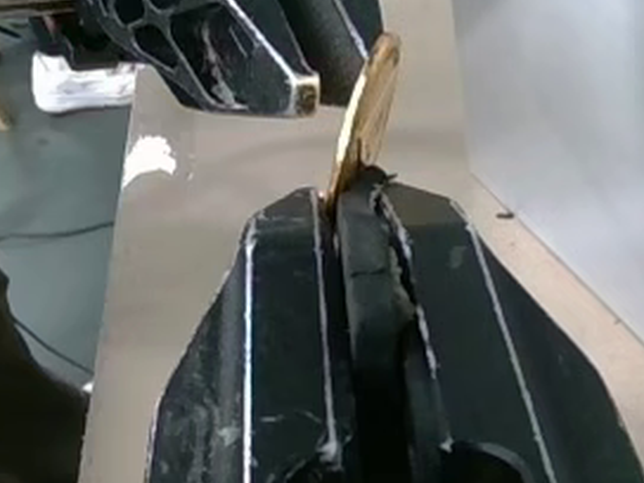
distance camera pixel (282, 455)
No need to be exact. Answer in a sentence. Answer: Along the camera's viewing axis, pixel (282, 455) is 62 millimeters out.
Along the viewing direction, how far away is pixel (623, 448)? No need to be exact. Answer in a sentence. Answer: Pixel (623, 448) sits 66 millimeters from the camera.
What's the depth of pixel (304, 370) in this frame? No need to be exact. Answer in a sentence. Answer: The depth of pixel (304, 370) is 67 millimeters.
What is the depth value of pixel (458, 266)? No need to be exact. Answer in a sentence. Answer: Pixel (458, 266) lies at roughly 76 millimeters from the camera.
